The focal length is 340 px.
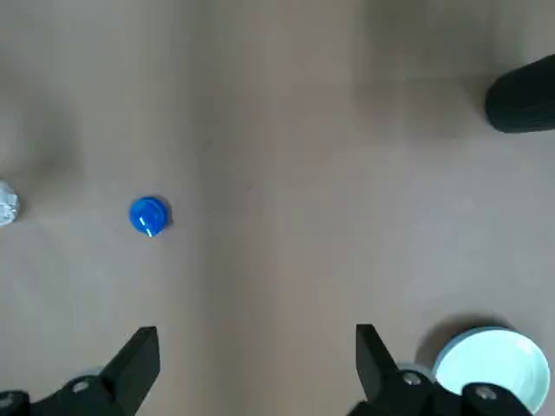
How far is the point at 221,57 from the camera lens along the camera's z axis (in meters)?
0.556

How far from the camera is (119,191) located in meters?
0.596

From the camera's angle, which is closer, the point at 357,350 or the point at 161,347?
the point at 357,350

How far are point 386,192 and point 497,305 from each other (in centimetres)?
28.8

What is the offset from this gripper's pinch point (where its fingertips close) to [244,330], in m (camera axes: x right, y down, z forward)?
(-0.056, 0.171, 0.468)

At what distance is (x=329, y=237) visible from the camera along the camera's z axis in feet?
1.941

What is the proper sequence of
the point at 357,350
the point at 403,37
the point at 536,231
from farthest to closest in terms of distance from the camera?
the point at 536,231
the point at 403,37
the point at 357,350

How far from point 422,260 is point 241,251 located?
0.321 m

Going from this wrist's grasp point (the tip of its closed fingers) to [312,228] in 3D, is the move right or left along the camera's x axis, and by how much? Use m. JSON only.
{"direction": "right", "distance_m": 0.068}

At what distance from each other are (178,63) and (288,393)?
62.9cm

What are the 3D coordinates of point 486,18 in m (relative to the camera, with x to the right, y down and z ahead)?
(0.329, -0.303, 0.529)

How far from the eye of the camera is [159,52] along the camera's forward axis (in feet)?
1.833

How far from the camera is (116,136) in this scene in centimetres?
58.2

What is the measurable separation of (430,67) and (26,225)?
0.761m

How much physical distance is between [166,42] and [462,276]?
2.132 ft

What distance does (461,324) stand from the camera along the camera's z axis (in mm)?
603

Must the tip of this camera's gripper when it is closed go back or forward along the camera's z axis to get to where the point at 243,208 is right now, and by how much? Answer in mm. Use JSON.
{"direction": "forward", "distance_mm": 435}

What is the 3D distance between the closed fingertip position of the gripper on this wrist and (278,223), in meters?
0.437

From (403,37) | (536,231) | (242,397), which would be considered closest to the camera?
(403,37)

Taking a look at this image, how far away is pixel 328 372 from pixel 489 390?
599 millimetres

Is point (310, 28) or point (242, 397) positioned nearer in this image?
point (310, 28)

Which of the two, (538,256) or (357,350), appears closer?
(357,350)

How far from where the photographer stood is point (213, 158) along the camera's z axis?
580 mm

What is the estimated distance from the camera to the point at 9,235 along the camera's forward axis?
0.615 metres

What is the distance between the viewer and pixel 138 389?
0.119 m

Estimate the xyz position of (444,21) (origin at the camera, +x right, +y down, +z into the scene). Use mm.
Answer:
(265, -301, 532)

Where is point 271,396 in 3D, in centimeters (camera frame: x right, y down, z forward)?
(-1.3, 35.9, 64.0)
